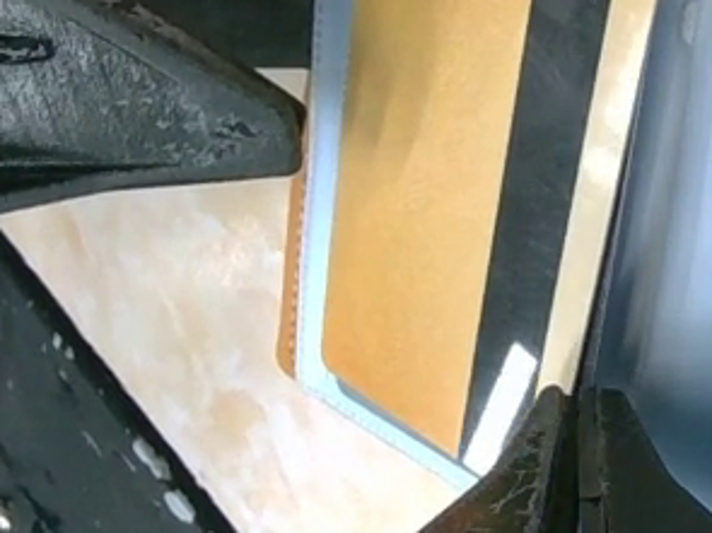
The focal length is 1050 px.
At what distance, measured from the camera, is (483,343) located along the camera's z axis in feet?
0.535

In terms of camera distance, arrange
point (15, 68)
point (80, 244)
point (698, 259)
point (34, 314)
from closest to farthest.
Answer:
1. point (698, 259)
2. point (15, 68)
3. point (80, 244)
4. point (34, 314)

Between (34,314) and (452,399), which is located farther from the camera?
(34,314)

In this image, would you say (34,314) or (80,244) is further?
(34,314)

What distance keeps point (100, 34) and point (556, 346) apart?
7.5 cm

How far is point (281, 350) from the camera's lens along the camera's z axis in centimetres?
22.8

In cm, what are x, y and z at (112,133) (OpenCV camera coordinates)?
(-3.3, -1.9, 16.1)

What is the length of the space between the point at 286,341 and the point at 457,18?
0.093 meters

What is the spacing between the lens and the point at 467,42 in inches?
5.97

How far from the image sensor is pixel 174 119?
0.518 ft

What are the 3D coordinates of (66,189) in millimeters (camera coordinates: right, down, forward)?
(-41, -11, 167)

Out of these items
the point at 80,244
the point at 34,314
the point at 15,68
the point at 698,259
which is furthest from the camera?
the point at 34,314

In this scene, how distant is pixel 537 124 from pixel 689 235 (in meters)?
0.028

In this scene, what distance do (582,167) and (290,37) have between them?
6.7cm

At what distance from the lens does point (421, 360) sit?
176 millimetres

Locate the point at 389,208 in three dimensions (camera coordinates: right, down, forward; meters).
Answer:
(0.006, -0.009, 0.173)

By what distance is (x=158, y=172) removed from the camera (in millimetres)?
164

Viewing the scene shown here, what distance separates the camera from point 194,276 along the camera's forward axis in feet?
0.820

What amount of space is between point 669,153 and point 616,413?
34mm

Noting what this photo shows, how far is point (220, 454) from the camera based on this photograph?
0.261 metres

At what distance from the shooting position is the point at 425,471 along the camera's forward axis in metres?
0.199

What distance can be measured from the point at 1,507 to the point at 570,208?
26.4 centimetres
